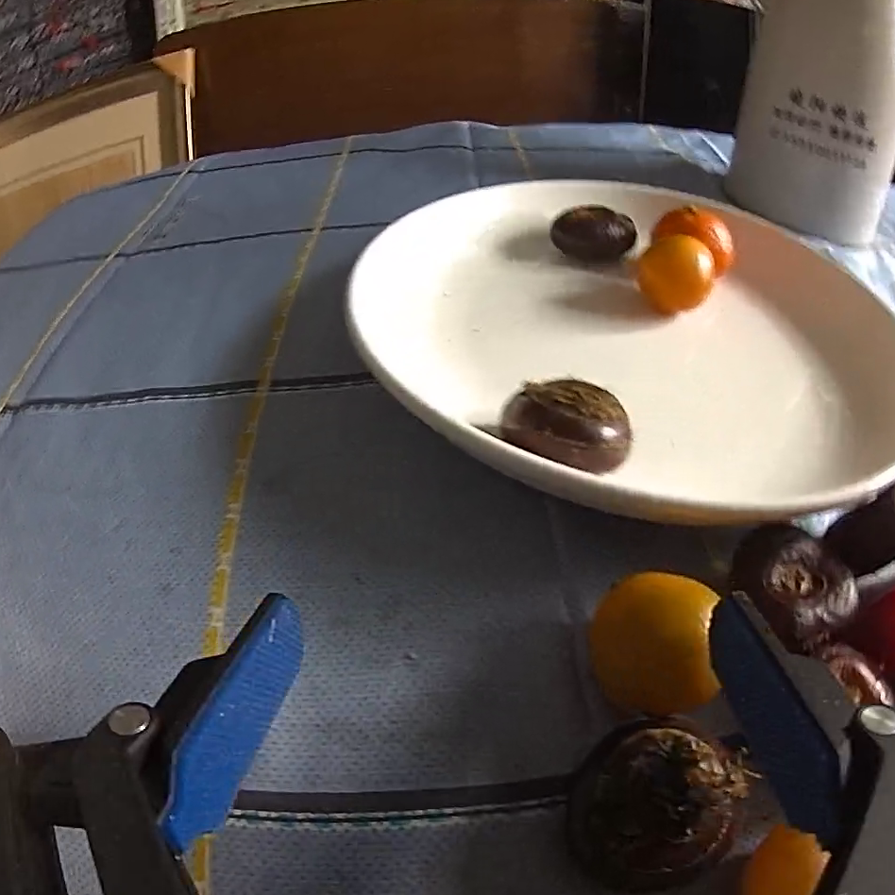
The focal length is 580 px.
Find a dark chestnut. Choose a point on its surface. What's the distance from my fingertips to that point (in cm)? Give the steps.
Where the fingertips would meet: pixel (503, 600), depth ≈ 13.1 cm
Dark chestnut: pixel (567, 421), depth ≈ 17.0 cm
Forward = object depth − fingertip depth = 17.0 − 13.1 = 3.9 cm
Right of the fingertips ≈ 1.9 cm
Down from the fingertips ≈ -4.3 cm
Straight-line distance = √(forward² + right² + down²) = √(3.9² + 1.9² + (-4.3)²) = 6.1 cm
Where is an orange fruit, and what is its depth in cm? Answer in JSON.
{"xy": [651, 655], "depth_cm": 12.5}
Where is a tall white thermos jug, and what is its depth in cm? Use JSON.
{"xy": [835, 46], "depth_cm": 29.1}
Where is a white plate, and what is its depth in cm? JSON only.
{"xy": [787, 396], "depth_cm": 23.0}
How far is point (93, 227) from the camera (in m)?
0.37
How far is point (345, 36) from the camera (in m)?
0.85
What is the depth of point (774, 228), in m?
0.30
